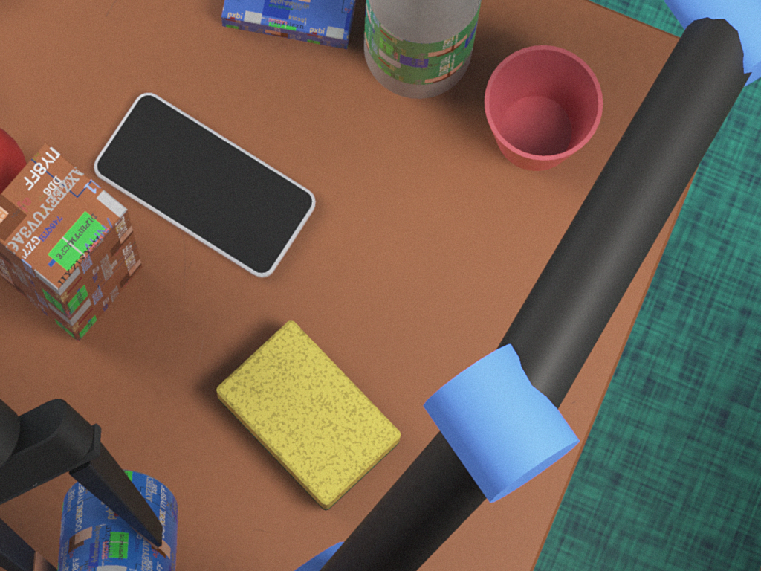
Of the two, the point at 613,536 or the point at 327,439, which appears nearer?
the point at 327,439

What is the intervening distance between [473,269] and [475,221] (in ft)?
0.111

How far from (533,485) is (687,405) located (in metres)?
0.921

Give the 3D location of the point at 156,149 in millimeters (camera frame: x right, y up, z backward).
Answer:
(-155, 95, -2375)

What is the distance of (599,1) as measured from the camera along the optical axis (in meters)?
3.320

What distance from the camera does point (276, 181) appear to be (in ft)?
7.784

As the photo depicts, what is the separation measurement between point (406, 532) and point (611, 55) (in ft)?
1.972

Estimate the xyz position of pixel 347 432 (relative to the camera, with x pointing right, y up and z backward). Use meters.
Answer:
(-0.022, -0.099, -2.315)

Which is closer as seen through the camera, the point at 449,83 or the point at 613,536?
the point at 449,83

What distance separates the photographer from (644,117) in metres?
1.828

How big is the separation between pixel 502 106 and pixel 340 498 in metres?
0.293

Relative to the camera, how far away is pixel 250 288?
2.367m

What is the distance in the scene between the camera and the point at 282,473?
7.686 ft

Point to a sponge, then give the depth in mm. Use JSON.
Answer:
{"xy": [308, 415], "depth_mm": 2316}

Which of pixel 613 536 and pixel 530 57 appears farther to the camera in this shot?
pixel 613 536

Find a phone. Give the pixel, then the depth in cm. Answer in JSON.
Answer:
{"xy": [204, 185], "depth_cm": 237.1}

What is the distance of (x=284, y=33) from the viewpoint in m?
2.389

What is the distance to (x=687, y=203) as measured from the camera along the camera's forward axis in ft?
10.773

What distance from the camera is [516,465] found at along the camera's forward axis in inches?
68.34
